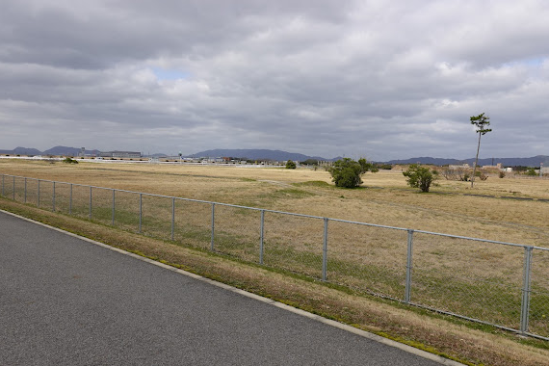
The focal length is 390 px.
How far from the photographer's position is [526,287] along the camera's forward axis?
6.48 meters

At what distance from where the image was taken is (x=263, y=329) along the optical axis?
6016 millimetres

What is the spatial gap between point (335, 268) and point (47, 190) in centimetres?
2735

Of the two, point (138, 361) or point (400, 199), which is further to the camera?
point (400, 199)

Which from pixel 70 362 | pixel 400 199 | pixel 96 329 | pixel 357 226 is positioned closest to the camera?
pixel 70 362

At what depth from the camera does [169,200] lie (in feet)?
84.9

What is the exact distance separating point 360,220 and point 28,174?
1974 inches

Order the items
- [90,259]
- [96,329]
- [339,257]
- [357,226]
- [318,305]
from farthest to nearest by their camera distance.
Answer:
1. [357,226]
2. [339,257]
3. [90,259]
4. [318,305]
5. [96,329]

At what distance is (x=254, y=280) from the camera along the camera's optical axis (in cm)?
877

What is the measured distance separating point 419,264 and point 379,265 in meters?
1.75

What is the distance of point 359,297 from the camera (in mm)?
8138

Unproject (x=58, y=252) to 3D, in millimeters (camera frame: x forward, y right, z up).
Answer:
(10579, -5782, -1875)

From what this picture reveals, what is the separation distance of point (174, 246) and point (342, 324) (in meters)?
7.66

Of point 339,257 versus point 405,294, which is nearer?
point 405,294

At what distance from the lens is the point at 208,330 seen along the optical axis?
5.90 meters

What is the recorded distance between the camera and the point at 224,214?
21.0 metres

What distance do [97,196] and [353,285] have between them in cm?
2406

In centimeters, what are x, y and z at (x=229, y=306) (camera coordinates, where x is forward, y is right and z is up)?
(698, -80, -221)

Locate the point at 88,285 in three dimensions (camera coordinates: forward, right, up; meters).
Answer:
(7.91, -3.74, -2.06)

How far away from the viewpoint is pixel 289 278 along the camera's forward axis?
9292 mm

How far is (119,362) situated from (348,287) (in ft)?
18.1

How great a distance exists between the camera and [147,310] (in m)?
6.67

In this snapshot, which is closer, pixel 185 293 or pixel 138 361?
pixel 138 361
